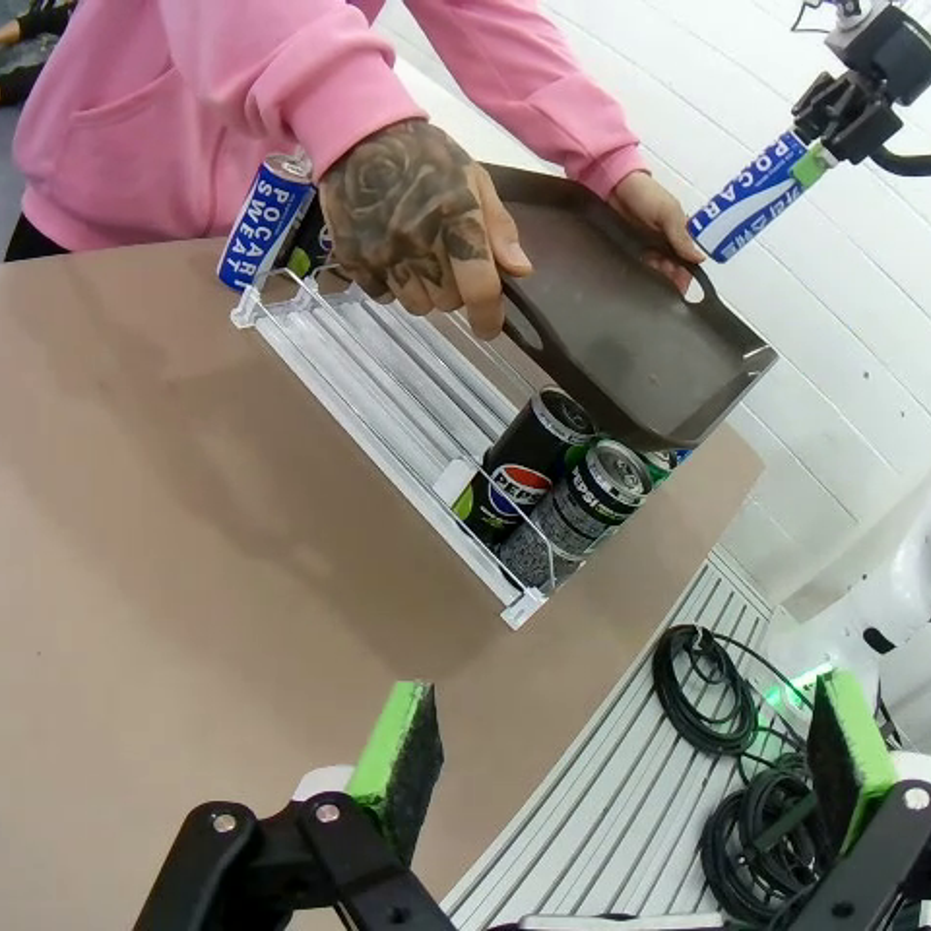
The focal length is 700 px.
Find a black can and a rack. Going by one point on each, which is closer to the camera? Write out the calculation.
Black can: pixel (549, 435), depth ≈ 49.8 cm
Rack: pixel (416, 398), depth ≈ 66.5 cm
Depths: 49.8 < 66.5
Closer to the camera: black can
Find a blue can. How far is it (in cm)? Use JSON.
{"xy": [786, 165], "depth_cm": 52.0}
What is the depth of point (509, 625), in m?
0.544
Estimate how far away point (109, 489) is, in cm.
41.2
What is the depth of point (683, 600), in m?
0.960
